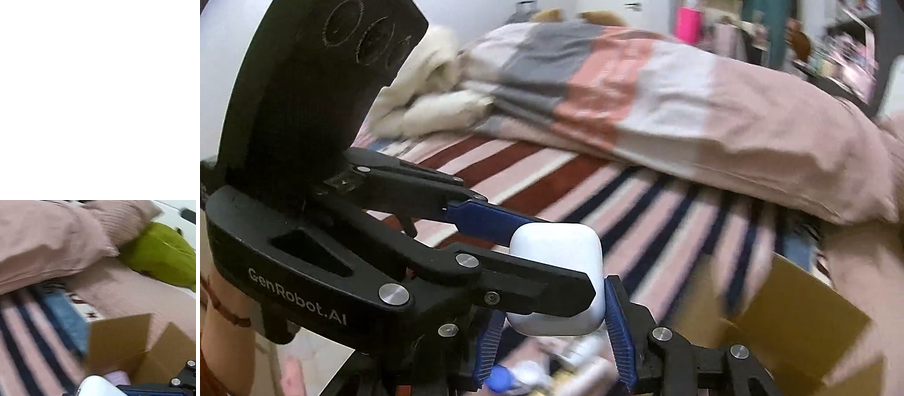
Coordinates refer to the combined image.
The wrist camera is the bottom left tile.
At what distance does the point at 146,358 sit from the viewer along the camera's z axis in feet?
1.083

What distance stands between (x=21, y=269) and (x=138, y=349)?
0.355 m

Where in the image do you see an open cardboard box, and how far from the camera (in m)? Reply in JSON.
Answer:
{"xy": [125, 340], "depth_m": 0.285}

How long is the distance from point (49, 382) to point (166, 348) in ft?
0.733

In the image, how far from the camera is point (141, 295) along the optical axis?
1.874 feet

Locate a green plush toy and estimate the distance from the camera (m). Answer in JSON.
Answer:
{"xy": [162, 256], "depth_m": 0.669}

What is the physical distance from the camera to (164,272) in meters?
0.686

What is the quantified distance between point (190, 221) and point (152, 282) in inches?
15.07

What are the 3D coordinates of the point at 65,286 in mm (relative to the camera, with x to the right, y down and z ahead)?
(-109, -42, 653)

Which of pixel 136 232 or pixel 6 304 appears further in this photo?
pixel 136 232

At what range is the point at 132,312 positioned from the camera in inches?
20.31

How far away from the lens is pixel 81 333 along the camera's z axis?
1.582 ft

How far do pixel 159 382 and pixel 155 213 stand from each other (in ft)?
2.084

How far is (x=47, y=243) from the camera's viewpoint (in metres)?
0.501

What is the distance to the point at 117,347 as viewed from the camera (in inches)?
10.91

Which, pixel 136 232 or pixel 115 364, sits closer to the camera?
pixel 115 364

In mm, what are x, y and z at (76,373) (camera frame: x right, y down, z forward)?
(-46, 152, 370)

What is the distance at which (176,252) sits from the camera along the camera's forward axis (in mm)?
665

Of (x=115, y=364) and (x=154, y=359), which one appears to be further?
(x=154, y=359)
